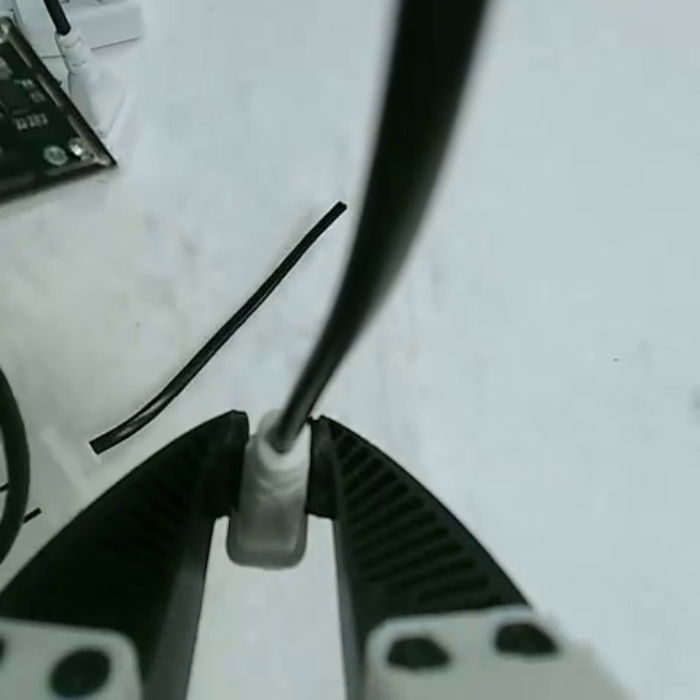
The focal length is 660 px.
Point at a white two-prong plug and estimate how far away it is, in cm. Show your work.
Location: (267, 503)
Edge pixels: (240, 485), (307, 495)
Apparent span = √((307 − 240)² + (495 − 485)²) = 68 px
True span ≈ 1.3 cm
Depth = focal length × true span ÷ apparent span = 660 × 1.3 ÷ 68 = 12.6 cm
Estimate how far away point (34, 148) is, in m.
0.232
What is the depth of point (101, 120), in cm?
24.0
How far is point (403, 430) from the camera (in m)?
0.236
